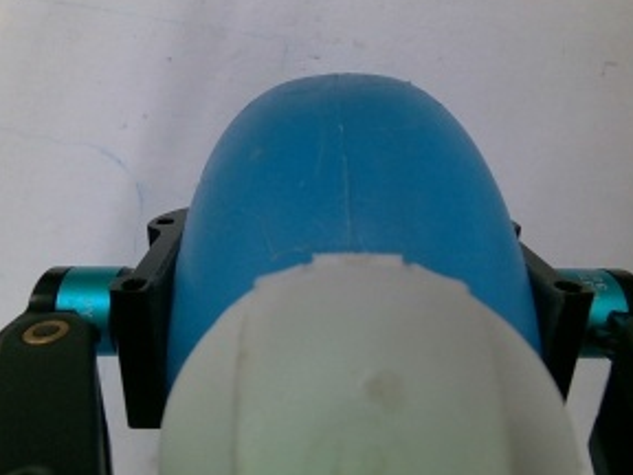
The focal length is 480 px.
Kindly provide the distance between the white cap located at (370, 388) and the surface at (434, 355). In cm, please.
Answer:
1.0 cm
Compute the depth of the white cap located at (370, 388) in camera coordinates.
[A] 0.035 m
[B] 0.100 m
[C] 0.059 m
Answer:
[C]
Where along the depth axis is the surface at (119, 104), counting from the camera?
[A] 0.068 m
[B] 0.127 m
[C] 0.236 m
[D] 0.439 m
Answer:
[C]
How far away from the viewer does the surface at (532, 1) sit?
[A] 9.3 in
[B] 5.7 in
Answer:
[A]
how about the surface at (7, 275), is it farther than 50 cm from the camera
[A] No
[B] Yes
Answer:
[A]
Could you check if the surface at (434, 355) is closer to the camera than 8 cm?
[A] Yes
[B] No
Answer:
[A]
